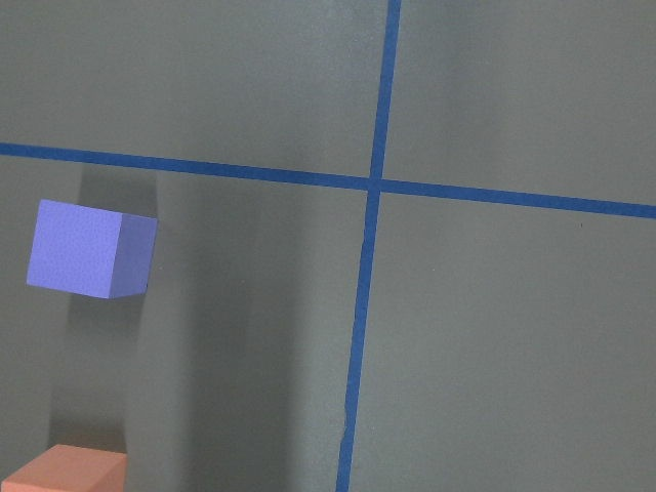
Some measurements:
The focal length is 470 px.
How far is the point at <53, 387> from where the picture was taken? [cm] Approx. 39.0 centimetres
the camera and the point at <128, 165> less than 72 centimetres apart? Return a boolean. True
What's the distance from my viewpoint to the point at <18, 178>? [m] Approx. 0.392 metres
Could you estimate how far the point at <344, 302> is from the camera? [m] Approx. 0.379 metres
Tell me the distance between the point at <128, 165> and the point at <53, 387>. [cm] Approx. 19.4 centimetres
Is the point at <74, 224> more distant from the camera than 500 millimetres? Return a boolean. False
